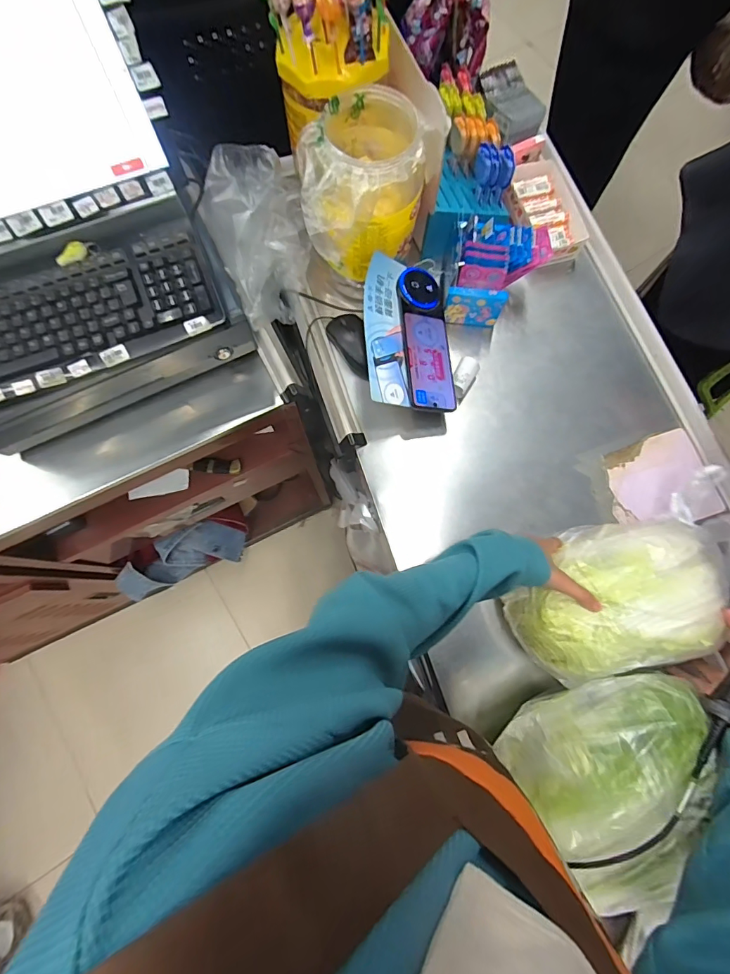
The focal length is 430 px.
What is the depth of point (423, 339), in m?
0.635
